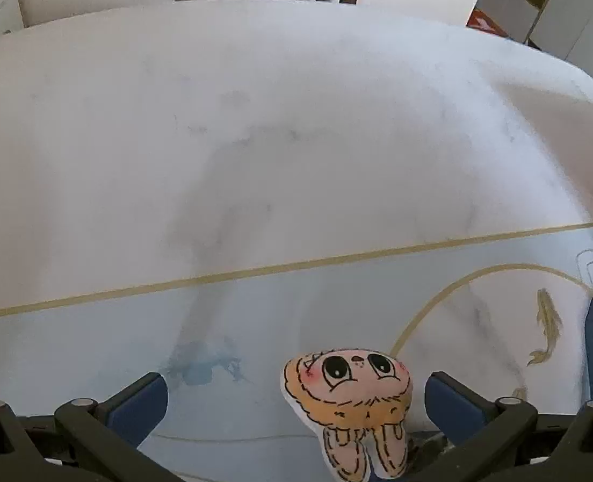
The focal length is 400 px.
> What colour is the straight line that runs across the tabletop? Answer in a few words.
Gold or yellowish-brown
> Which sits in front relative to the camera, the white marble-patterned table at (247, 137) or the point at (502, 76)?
white marble-patterned table at (247, 137)
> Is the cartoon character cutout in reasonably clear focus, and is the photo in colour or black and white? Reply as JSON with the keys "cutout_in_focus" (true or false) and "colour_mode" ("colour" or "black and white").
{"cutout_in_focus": true, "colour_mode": "colour"}
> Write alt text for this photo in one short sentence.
A flat cartoon character with long ears lies upside down between two gripper fingers on a marble-patterned table.
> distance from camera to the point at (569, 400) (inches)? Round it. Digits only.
7
